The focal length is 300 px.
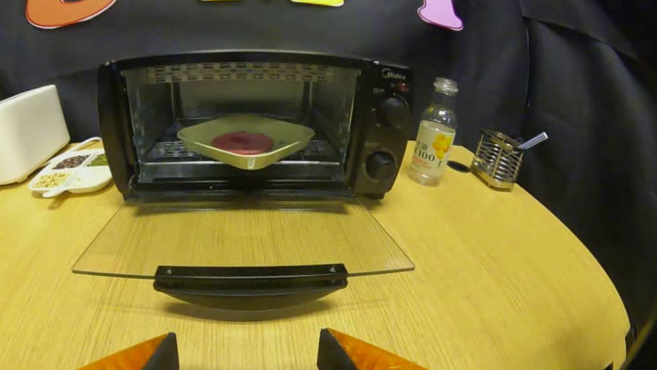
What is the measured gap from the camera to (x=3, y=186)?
245mm

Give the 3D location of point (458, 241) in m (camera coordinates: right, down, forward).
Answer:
(0.156, 0.068, 0.318)

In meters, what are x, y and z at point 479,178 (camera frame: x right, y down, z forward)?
(0.294, -0.021, 0.514)

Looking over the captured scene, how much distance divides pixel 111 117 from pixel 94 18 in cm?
45.2

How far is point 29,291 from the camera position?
13.7 centimetres

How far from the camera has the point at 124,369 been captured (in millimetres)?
75

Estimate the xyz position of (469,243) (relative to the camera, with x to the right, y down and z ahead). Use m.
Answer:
(0.172, 0.071, 0.318)

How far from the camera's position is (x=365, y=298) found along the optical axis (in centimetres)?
22.4

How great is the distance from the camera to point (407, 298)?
230 millimetres

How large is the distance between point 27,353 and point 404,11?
92.8 centimetres

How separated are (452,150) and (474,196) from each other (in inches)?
9.19

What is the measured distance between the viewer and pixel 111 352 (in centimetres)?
12.6

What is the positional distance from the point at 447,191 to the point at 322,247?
0.256 metres

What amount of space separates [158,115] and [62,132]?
275mm

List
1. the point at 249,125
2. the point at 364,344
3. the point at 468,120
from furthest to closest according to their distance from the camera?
the point at 468,120
the point at 249,125
the point at 364,344

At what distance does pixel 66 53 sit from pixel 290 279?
669 millimetres

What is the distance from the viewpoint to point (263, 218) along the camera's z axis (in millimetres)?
300

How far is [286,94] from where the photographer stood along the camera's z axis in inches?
18.72

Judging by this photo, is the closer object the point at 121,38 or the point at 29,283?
the point at 29,283

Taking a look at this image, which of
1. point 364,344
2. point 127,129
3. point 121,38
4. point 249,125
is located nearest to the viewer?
point 364,344

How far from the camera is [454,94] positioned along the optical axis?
388 mm

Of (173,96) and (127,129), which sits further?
(173,96)

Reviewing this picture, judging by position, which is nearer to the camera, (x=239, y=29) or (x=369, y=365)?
(x=369, y=365)
